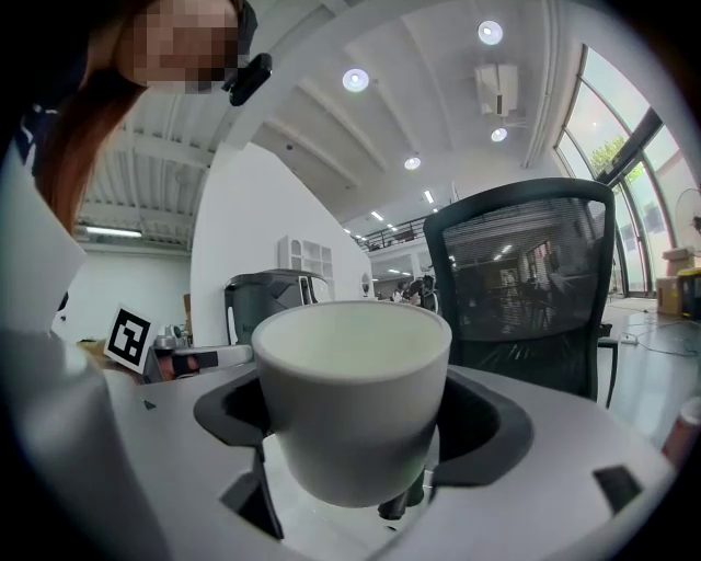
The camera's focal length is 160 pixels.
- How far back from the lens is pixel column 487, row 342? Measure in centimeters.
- about 33.9 centimeters
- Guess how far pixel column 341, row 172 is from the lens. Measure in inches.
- about 236.6 inches
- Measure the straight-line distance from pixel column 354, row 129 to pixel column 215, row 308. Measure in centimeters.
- about 645.4 centimeters
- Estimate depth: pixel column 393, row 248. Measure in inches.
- about 260.1 inches
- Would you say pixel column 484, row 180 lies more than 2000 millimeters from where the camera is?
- yes
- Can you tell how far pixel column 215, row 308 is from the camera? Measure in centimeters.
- about 102.3 centimeters
